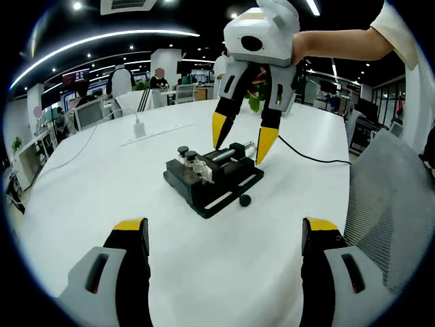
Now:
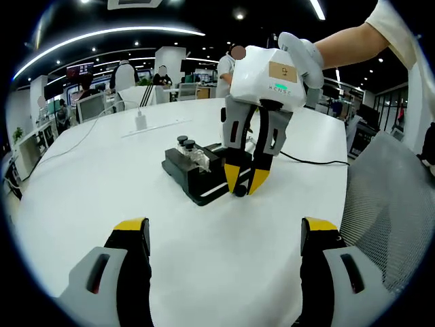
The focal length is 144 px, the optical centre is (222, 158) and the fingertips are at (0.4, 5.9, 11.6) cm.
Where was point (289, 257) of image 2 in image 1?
[291, 261]
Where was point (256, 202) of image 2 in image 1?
[258, 207]
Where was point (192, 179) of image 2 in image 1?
[195, 192]
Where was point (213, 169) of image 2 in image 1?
[216, 180]
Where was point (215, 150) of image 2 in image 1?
[217, 159]
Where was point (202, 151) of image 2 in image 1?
[204, 162]
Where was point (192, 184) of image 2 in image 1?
[195, 197]
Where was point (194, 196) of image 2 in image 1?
[199, 209]
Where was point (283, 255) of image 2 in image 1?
[284, 257]
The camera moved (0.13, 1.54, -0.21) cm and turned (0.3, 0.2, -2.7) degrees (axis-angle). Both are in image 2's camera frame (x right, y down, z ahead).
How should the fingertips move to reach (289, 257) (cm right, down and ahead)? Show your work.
In image 1: (291, 261)
Lens distortion: too large to triangulate
Depth ≈ 12.2 cm
Right of the camera ≈ 7.5 cm
Down from the camera ≈ 11.2 cm
Offset = (right, down, depth) - fingertips = (7.5, 11.2, 12.2) - (0.4, 5.9, 11.6) = (7.1, 5.3, 0.6) cm
Between the fingers? no
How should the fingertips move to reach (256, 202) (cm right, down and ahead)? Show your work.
In image 1: (258, 207)
Lens distortion: small
Corrected for the turn = (258, 207) rotated by (-0.3, -0.2, 2.7) degrees = (255, 209)
Shift in y = 209 - 202 = 7 px, too small to triangulate
Depth ≈ 20.2 cm
Right of the camera ≈ 5.0 cm
Down from the camera ≈ 6.5 cm
Offset = (right, down, depth) - fingertips = (5.0, 6.5, 20.2) - (0.4, 5.9, 11.6) = (4.6, 0.6, 8.6) cm
Between the fingers? no
